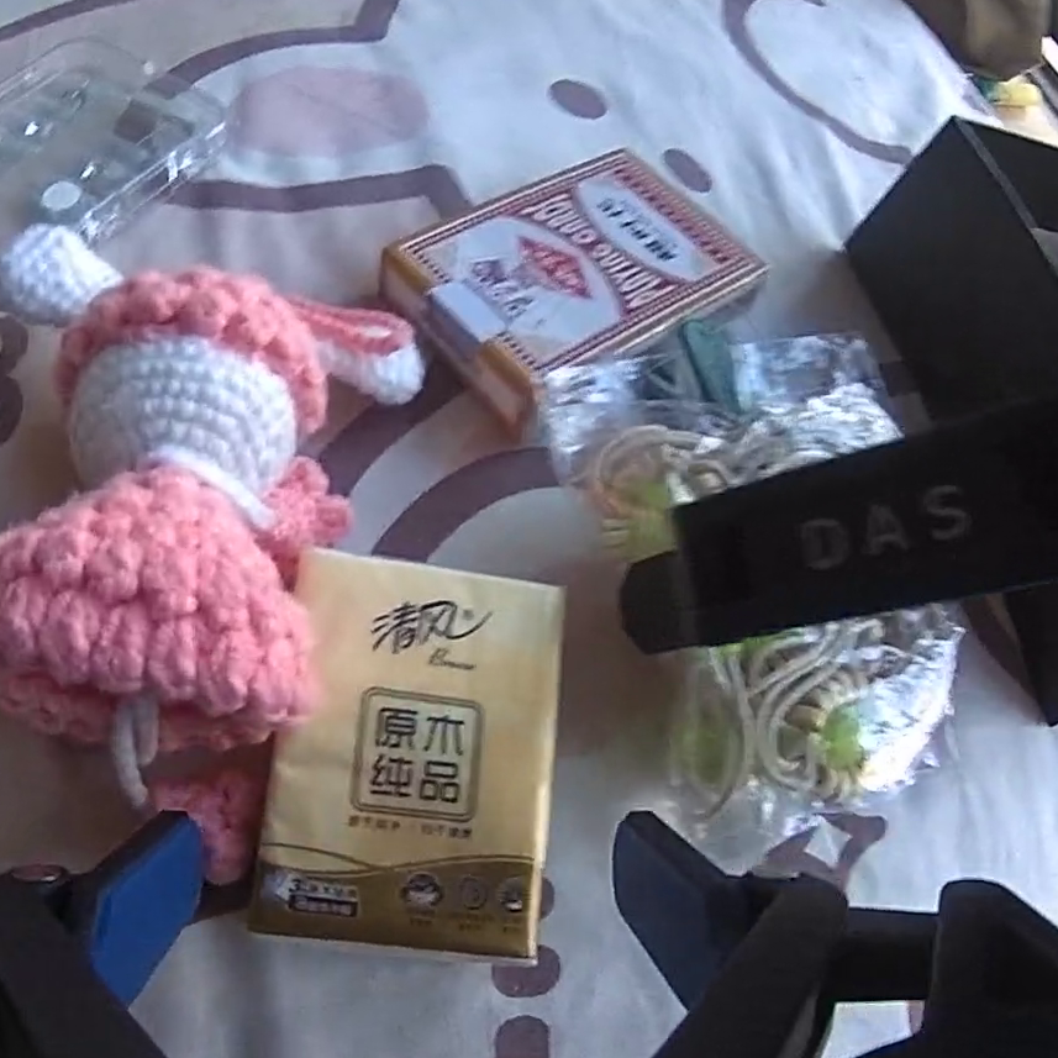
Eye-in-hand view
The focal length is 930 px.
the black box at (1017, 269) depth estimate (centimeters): 21
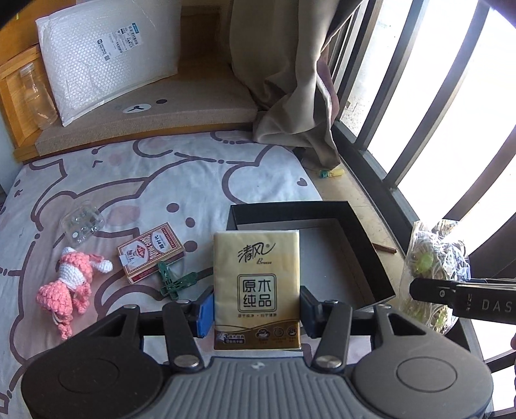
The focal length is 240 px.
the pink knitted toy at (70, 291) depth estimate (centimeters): 24
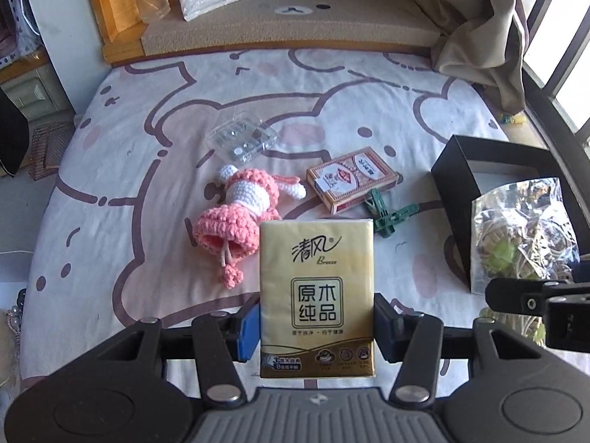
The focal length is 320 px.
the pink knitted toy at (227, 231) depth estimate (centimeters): 26
